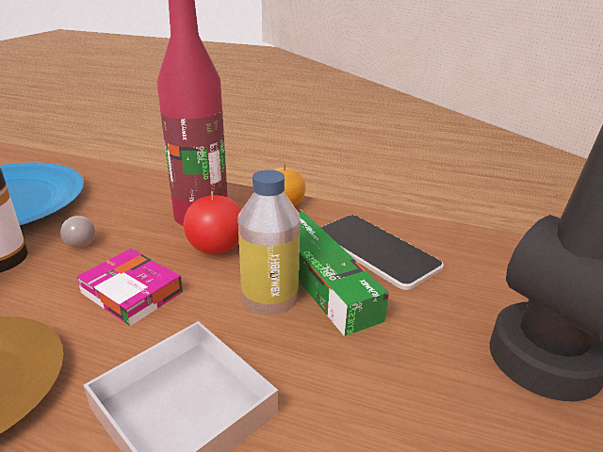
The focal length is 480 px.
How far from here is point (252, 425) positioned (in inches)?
14.54

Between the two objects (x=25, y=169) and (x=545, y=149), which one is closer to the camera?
(x=25, y=169)

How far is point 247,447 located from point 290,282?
0.166 m

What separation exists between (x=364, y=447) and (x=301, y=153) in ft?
7.236

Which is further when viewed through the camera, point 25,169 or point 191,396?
point 25,169

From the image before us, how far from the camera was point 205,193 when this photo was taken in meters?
0.615

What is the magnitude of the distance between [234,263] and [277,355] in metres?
0.158

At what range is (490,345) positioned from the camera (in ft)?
1.492

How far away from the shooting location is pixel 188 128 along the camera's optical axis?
568mm

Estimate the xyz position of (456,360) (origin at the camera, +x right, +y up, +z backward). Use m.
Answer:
(0.143, -0.124, -0.447)

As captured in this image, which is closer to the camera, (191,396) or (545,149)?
(191,396)

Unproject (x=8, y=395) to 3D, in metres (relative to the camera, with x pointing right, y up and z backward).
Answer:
(-0.244, -0.141, -0.392)

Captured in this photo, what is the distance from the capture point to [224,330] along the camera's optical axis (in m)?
0.471

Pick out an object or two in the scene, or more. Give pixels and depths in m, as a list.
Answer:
- box (130, 285): 0.490 m

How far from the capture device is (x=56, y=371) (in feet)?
1.316

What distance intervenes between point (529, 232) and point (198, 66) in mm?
387

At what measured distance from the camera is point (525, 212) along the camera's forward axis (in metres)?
2.009

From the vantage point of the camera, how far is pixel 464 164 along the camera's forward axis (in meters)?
2.432
